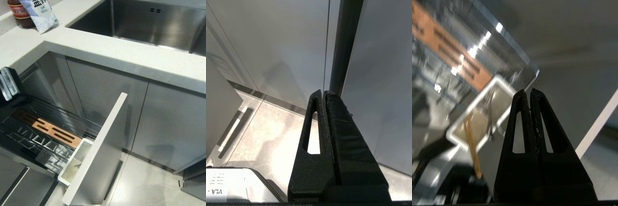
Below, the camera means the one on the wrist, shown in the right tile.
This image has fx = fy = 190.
please estimate depth for the cutlery box at (481,114)
Answer in centimetres. Answer in a sentence.
The distance between the lens and the cutlery box at (481,114) is 41.0 centimetres.
Please compute the straight-line distance between the spot at (570,96) and the cutlery box at (481,114). Answer in centimetres. Answer in a sentence.
distance from the spot at (570,96) to the cutlery box at (481,114) is roughly 19.2 centimetres
From this vantage point, how far off is the spot at (580,101)? Answer in centimetres. Answer in a sentence.
From where the picture was taken, the spot at (580,101) is about 31.0 centimetres away.
At what distance from the camera does the spot at (437,133) appear? Answer in centimetres. Answer in a sentence.
The camera sees the spot at (437,133) at a depth of 94.2 centimetres.
Would the spot at (570,96) be more than 20 centimetres from the camera in this shot?
Yes
Between the spot at (437,133) and the spot at (486,107), what's the distance? Answer in centimetres. Answer in a sentence.
In the real scene, the spot at (437,133) and the spot at (486,107) are separated by 64.2 centimetres, point to point.
